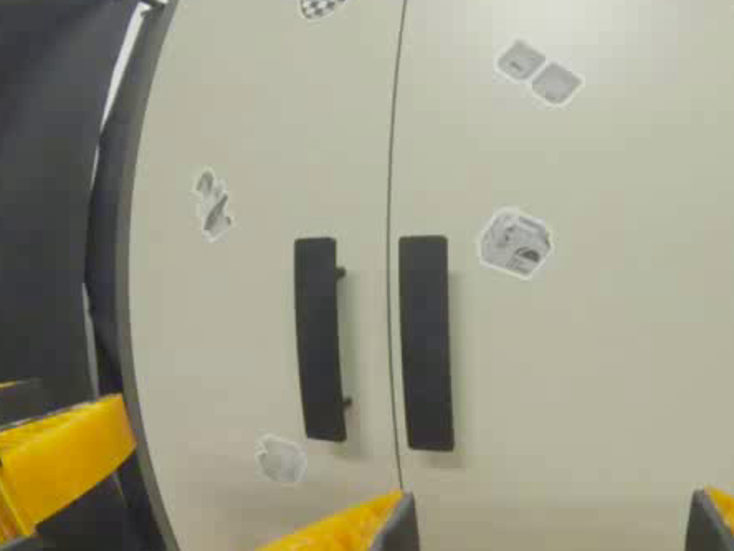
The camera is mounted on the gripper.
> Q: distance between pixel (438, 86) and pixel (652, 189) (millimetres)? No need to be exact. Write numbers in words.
One hundred sixty-seven millimetres.
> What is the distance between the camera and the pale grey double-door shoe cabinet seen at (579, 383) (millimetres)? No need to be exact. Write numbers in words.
Three hundred eleven millimetres.
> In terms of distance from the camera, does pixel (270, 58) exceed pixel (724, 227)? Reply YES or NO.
YES.
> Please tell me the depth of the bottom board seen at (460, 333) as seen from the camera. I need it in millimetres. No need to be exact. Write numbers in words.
Not in this picture.
